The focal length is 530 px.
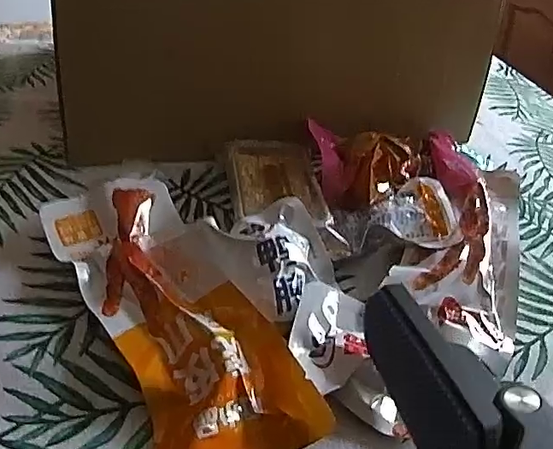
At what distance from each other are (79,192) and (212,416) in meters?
0.17

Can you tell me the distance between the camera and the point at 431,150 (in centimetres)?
33.6

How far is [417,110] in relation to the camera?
363 mm

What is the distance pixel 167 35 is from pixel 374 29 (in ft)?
0.43

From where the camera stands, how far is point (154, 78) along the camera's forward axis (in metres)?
0.29

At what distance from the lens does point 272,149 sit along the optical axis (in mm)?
323

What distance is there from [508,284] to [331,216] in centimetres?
10.4

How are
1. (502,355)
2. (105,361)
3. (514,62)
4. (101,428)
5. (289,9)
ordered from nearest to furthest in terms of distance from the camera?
(101,428)
(105,361)
(502,355)
(289,9)
(514,62)

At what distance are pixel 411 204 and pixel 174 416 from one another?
0.578 feet

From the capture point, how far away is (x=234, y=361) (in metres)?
0.20

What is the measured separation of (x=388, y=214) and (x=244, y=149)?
0.10 meters

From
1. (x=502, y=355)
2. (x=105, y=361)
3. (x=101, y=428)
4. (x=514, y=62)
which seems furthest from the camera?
(x=514, y=62)

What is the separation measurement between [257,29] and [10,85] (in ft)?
0.79

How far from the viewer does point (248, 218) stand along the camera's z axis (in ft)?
0.84

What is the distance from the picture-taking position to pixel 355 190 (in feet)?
0.97

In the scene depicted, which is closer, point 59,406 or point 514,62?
point 59,406

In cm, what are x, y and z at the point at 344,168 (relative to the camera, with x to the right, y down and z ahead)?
(4.0, -3.2, 30.8)

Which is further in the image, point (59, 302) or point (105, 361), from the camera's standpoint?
point (59, 302)

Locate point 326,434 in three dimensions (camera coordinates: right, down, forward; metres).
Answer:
(0.021, 0.079, 0.187)

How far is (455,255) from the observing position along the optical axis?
0.872ft

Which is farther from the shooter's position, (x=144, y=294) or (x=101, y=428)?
(x=144, y=294)

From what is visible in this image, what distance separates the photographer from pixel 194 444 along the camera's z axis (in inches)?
6.80

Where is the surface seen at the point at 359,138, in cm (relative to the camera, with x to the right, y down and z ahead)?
(5.2, -5.1, 31.8)
